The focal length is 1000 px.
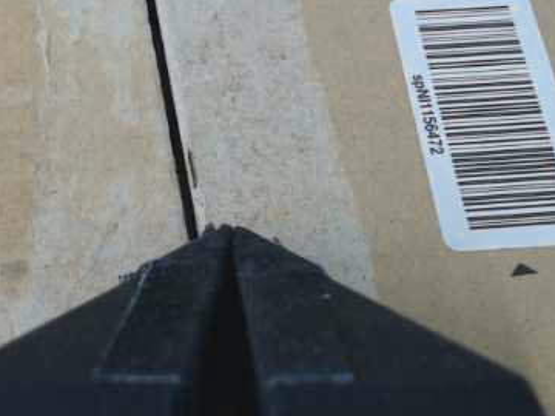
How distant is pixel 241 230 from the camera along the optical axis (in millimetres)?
159

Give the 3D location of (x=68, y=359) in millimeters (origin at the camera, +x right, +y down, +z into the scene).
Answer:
(-22, 16, 103)

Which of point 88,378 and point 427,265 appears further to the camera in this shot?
point 427,265

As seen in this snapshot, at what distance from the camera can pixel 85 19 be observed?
0.613 ft

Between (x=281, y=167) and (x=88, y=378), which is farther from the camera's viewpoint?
(x=281, y=167)

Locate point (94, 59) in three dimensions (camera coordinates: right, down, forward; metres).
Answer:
(-0.033, -0.027, 0.182)

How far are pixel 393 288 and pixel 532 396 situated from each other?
66 mm

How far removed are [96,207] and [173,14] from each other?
1.70 inches

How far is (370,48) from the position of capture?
0.182m

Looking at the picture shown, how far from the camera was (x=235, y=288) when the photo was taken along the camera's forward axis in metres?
0.142

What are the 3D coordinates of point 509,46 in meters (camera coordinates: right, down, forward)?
(0.042, -0.029, 0.184)

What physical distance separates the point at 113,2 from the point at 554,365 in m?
0.103

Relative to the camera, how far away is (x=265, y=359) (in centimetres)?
10.4

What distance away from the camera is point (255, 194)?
0.543 ft

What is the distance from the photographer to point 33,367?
0.331 ft

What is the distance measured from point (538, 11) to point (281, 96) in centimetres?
5.2

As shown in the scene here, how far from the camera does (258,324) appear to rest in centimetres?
11.6

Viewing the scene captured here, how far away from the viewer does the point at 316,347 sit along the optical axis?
0.106 meters

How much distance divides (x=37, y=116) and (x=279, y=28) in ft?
0.153

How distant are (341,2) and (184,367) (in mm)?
107
